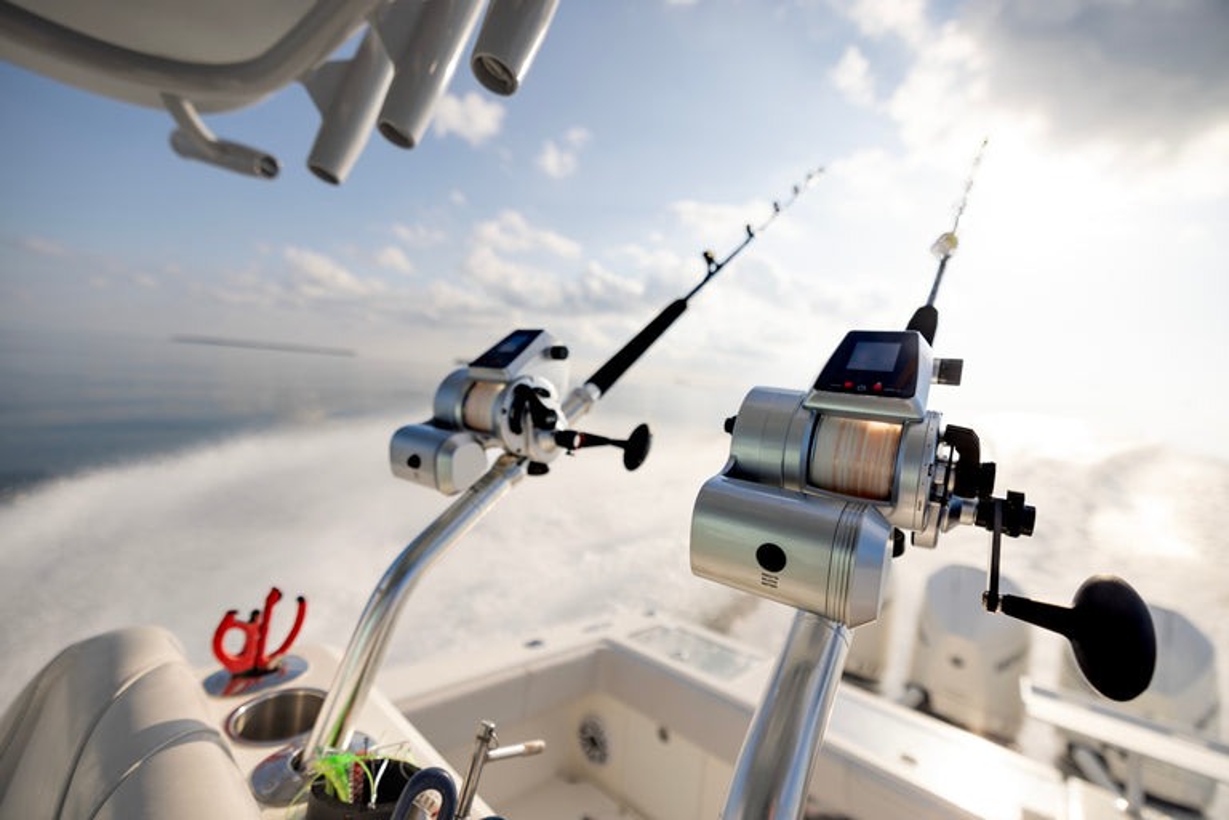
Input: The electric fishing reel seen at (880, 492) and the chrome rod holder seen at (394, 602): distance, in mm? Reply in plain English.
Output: Looks like 410 mm.
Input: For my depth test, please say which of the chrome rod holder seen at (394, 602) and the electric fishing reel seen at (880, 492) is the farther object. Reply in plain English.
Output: I'd go with the chrome rod holder.
